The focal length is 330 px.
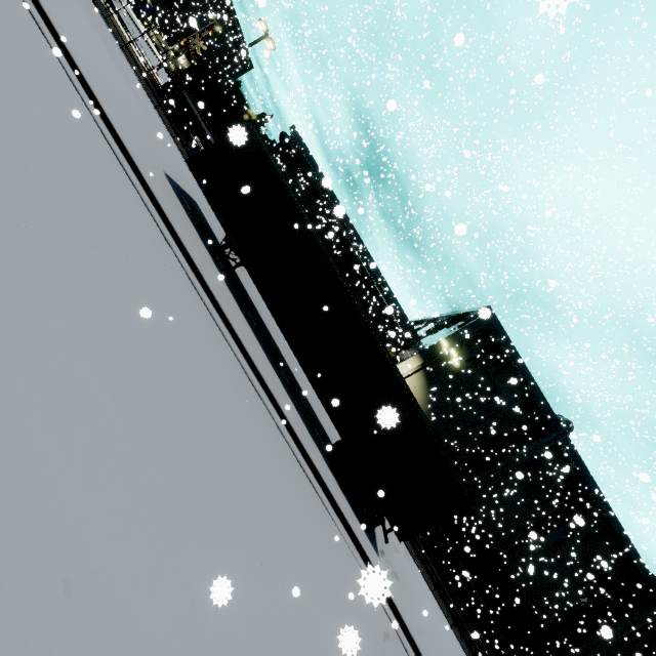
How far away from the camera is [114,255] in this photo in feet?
19.9

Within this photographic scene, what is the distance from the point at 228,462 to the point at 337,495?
565cm

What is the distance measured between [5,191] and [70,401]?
3.10 metres

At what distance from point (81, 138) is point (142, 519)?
8343 millimetres

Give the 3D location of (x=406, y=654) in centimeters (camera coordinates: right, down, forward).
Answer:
(218, 907, 911)

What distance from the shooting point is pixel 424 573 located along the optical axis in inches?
715

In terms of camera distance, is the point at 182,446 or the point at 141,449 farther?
the point at 182,446

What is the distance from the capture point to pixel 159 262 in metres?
7.80

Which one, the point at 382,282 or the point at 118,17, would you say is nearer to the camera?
the point at 118,17

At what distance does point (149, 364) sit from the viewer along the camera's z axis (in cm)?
522

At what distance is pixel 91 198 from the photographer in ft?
21.1

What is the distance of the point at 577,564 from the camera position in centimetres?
3033

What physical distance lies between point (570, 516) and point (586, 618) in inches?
372

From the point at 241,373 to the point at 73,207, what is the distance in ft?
16.7

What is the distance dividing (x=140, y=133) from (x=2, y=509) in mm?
13326

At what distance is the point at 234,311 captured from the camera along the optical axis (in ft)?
34.9

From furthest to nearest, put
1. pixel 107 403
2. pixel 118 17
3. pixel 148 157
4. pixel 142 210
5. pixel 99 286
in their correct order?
pixel 118 17, pixel 148 157, pixel 142 210, pixel 99 286, pixel 107 403

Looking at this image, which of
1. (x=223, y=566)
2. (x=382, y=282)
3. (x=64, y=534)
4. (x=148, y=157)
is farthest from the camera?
(x=382, y=282)

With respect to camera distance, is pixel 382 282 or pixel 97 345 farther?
pixel 382 282

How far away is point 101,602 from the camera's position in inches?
109

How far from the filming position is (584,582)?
99.3ft

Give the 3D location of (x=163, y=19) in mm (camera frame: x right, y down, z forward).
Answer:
(-26630, -49858, 53094)

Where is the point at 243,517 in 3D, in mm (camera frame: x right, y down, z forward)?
(-1384, 3095, 5367)
